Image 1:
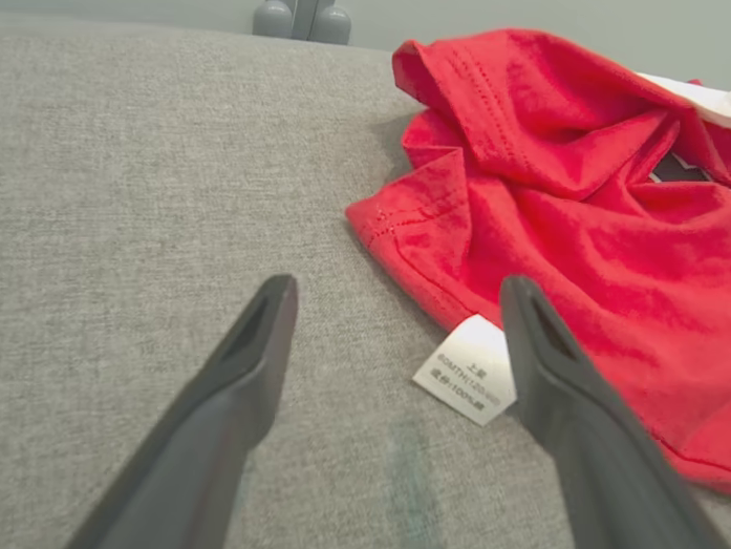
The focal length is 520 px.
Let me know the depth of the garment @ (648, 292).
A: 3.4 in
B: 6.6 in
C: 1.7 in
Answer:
B
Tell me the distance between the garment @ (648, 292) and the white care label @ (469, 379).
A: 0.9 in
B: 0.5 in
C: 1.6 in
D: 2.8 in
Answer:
D
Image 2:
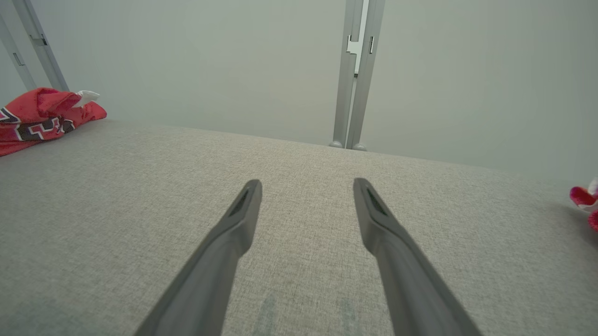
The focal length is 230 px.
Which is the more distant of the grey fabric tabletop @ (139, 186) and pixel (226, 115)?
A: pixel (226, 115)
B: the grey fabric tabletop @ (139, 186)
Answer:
A
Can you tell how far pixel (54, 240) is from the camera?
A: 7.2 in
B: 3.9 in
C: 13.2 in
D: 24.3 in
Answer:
A
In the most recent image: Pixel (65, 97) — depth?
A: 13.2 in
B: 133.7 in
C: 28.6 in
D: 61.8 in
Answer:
A
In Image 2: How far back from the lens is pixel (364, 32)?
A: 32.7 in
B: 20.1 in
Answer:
B
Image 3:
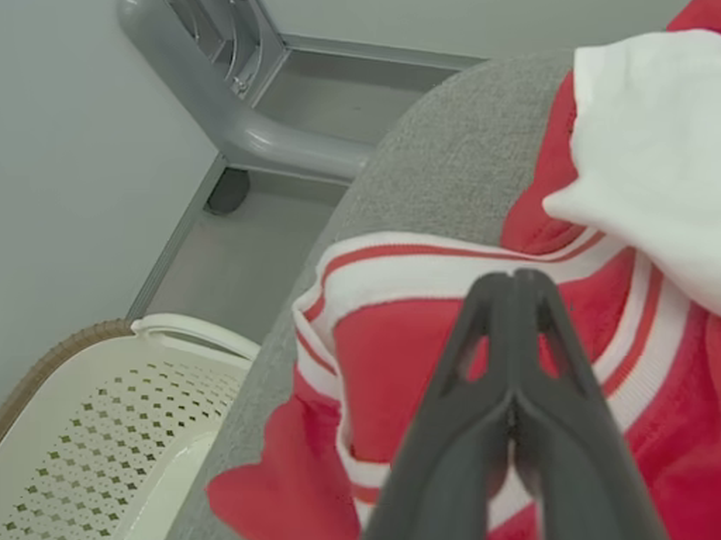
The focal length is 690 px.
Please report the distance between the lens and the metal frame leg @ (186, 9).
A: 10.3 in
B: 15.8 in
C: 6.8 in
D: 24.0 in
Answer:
D
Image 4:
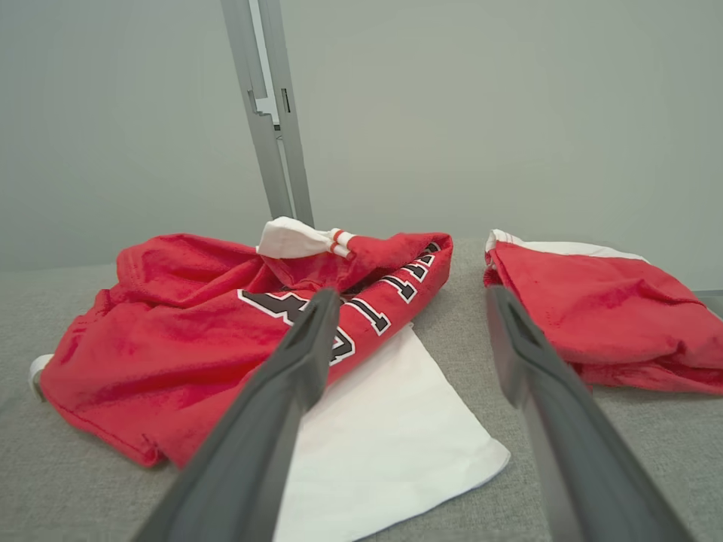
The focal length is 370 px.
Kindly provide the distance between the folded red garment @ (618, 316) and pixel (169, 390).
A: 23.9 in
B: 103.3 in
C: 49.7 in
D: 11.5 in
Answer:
D
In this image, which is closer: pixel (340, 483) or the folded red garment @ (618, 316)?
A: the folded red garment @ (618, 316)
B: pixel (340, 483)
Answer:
B
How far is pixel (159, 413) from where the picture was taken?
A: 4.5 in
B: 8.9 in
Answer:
B
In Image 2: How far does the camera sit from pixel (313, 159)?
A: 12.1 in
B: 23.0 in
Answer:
A
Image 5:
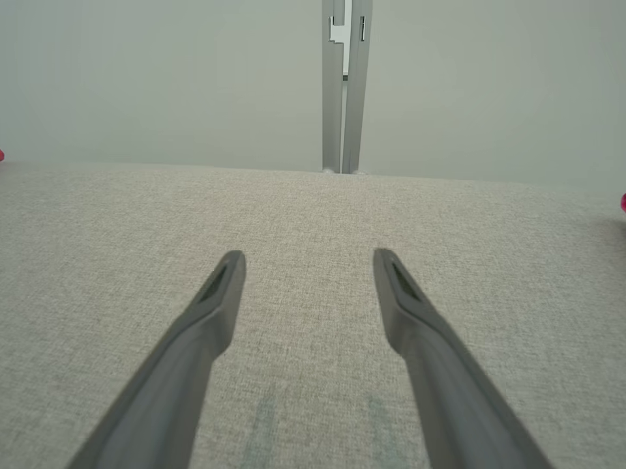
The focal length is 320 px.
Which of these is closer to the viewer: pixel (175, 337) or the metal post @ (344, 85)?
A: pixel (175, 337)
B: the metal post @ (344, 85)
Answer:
A
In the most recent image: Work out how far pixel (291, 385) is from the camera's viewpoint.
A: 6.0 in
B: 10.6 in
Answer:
A
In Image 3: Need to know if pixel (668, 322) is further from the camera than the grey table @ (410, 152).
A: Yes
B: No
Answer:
B
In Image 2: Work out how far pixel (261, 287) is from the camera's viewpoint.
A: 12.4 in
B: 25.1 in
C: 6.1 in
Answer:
C
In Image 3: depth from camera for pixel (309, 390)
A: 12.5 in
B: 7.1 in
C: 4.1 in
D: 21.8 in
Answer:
B
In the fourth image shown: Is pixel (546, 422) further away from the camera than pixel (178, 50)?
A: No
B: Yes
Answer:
A
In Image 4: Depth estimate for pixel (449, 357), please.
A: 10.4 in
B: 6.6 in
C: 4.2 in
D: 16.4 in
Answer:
A
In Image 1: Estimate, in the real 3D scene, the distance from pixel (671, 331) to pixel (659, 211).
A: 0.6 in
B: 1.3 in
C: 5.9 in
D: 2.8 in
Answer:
D
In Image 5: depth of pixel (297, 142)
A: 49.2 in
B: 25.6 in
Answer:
B
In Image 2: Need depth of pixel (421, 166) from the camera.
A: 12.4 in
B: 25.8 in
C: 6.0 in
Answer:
A
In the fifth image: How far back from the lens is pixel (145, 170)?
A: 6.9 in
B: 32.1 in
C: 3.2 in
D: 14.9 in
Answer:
D
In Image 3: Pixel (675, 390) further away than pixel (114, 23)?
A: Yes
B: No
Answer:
B
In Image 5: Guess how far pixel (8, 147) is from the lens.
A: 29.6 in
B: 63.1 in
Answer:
A
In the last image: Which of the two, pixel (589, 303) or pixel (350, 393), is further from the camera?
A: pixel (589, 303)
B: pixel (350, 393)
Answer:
A
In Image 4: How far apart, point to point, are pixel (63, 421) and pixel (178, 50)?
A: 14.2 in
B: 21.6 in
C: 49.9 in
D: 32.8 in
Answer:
B
